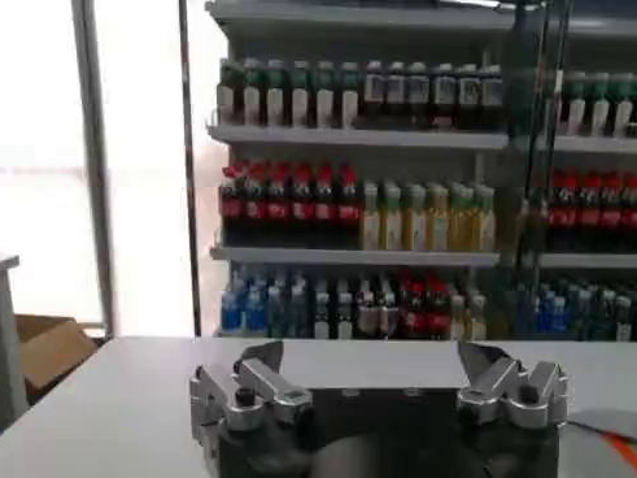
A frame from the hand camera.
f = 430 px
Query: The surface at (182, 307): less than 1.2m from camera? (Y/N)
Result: N.
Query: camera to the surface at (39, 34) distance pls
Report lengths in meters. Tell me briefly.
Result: The distance from the camera to the surface at (39, 34) is 1.88m.
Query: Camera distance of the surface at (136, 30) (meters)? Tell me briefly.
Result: The estimated depth of the surface at (136, 30) from the camera is 1.85m.
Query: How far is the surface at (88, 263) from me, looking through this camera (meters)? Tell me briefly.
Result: From the viewpoint of this photo, the surface at (88, 263) is 2.09m away.
